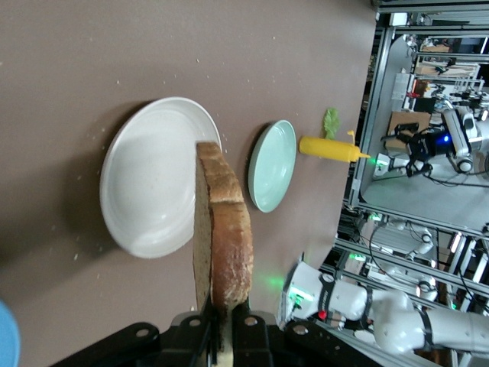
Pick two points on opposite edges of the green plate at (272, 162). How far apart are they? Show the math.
True size ≈ 19.8 cm
Edges: (260, 209), (283, 120)
Size in pixels = √((283 - 260)² + (209 - 120)²) = 92 px
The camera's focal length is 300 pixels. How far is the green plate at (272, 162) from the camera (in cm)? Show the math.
Distance = focal length × true size / size in pixels = 300 × 19.8 / 92 = 64.6 cm
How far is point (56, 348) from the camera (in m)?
0.311
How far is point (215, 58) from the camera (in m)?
0.420
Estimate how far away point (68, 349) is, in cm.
32.4
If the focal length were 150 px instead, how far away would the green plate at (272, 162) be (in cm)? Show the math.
Distance = focal length × true size / size in pixels = 150 × 19.8 / 92 = 32.3 cm
